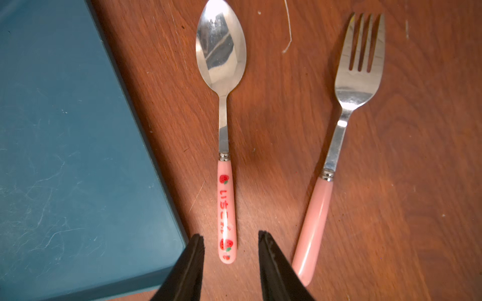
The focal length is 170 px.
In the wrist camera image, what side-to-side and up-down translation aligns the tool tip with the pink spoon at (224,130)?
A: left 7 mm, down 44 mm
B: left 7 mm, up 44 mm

B

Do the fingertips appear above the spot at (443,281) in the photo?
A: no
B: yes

B

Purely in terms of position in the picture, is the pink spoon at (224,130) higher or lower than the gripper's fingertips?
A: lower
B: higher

B

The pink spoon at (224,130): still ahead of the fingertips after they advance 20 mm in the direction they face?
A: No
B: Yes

B

